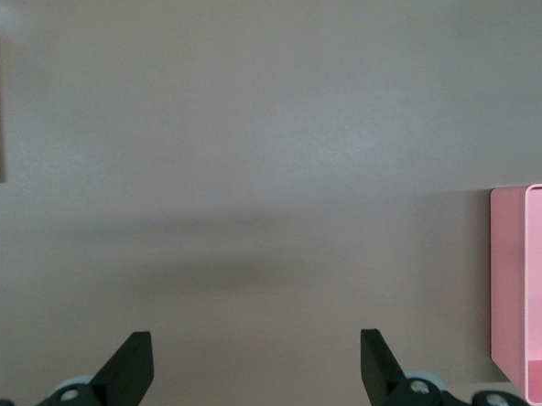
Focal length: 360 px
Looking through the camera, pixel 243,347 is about 61cm away.
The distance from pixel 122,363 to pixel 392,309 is 55cm.
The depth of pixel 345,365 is 60cm.
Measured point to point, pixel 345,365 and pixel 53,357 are 51cm apart.
